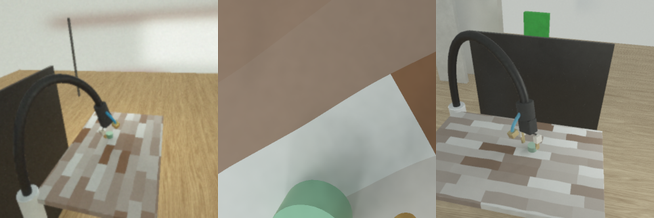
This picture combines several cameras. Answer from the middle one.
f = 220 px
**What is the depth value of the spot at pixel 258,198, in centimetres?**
13.9cm

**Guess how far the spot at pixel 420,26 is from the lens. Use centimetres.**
11.2cm

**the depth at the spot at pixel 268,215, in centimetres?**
14.0cm

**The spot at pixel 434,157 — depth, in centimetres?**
12.0cm

